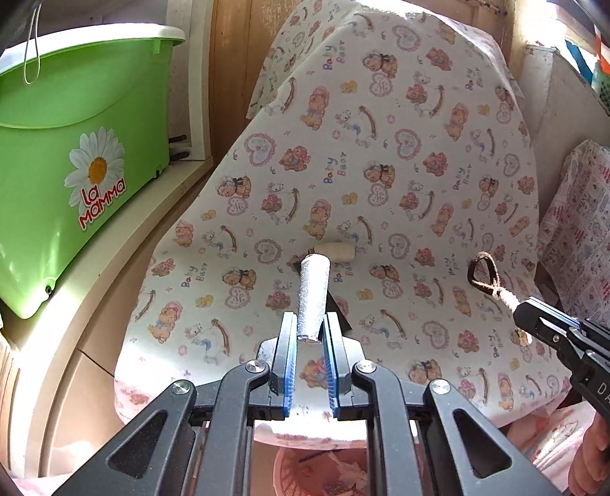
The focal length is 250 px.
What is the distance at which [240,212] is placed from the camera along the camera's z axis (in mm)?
281

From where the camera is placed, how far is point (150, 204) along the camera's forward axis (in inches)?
12.56

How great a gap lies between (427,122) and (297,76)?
0.495 ft

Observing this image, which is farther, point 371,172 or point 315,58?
point 371,172

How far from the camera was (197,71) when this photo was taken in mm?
324

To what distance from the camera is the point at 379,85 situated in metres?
0.214

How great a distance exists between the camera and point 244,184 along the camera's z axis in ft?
0.835

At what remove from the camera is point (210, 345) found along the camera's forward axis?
195mm

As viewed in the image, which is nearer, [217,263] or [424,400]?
[424,400]

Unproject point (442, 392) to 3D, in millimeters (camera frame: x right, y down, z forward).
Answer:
(45, 46, 60)

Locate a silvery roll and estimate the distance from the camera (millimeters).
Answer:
(313, 297), 129 millimeters

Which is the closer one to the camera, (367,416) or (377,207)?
(367,416)

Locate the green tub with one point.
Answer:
[70, 149]

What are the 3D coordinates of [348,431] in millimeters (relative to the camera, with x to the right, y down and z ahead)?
(34, 142, 149)

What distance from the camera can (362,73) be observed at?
0.210m

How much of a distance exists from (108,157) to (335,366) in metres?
0.351

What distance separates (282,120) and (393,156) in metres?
0.130

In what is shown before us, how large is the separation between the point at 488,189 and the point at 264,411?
1.187ft

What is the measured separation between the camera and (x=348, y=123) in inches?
9.52
